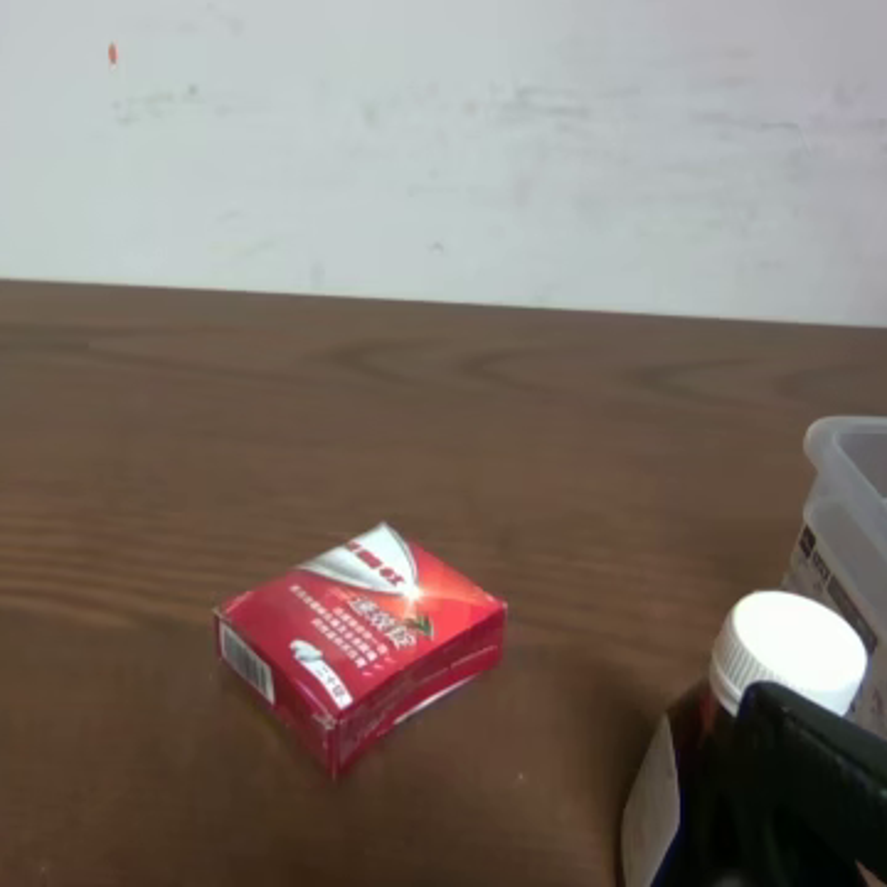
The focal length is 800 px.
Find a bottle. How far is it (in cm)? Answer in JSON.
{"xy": [787, 641], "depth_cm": 18.3}
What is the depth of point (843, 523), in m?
0.28
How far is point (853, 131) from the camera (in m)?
0.54
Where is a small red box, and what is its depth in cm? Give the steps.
Location: (360, 636)
Edge pixels: (264, 700), (452, 569)
Apparent size = √((452 - 264)² + (700 - 569)²) = 229 px
Real size ≈ 8.6 cm
Distance = focal length × real size / apparent size = 800 × 8.6 / 229 = 30.0 cm
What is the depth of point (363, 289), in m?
0.63
